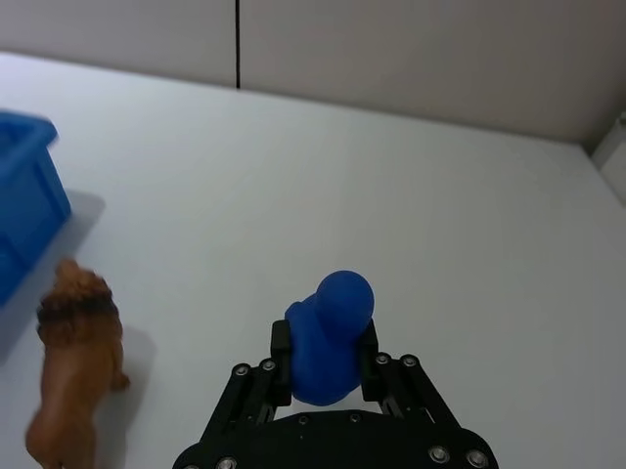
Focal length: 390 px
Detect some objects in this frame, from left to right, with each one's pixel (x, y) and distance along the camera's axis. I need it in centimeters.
1. blue plastic bin: [34, 204], 24.4 cm
2. brown lion figurine: [80, 327], 17.0 cm

